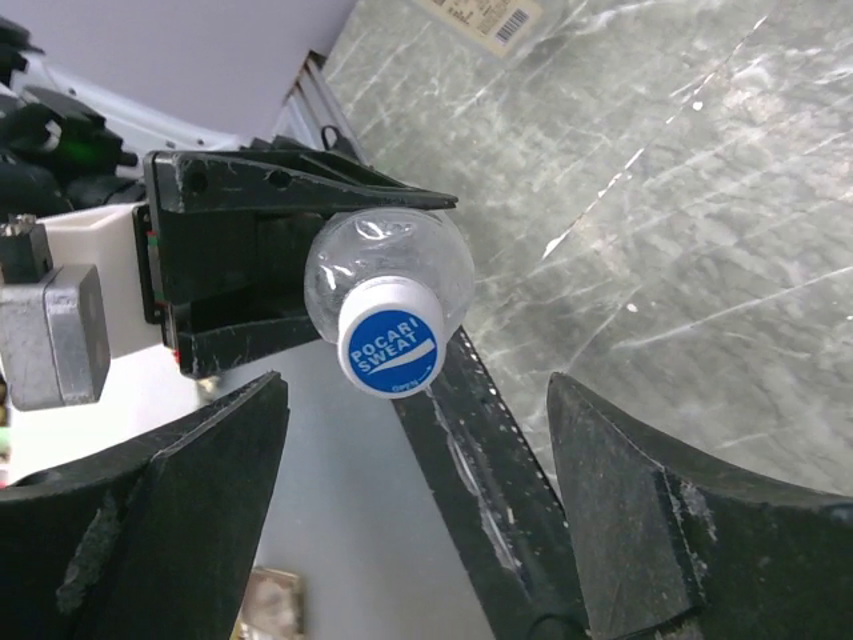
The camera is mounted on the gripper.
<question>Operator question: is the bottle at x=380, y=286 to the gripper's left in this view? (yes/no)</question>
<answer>yes</answer>
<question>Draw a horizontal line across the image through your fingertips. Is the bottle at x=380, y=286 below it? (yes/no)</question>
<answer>no</answer>
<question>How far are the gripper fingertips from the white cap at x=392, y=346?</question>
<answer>15 mm</answer>
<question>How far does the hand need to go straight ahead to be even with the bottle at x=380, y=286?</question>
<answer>19 mm</answer>
